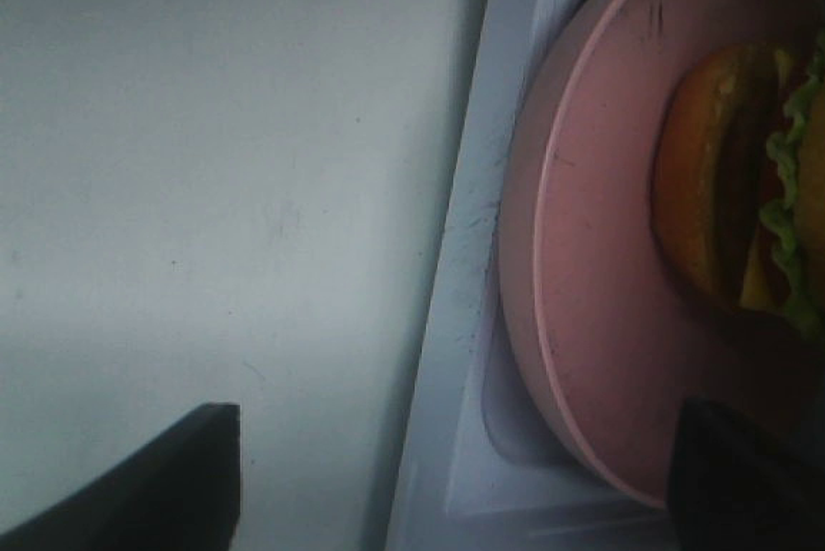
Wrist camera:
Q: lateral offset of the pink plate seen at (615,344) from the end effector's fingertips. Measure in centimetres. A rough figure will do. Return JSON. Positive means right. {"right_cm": 7}
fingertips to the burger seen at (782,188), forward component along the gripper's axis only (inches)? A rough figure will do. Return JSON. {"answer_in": 5}
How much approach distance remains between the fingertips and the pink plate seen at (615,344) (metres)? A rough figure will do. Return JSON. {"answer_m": 0.16}
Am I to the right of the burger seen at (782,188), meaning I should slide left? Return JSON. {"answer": false}
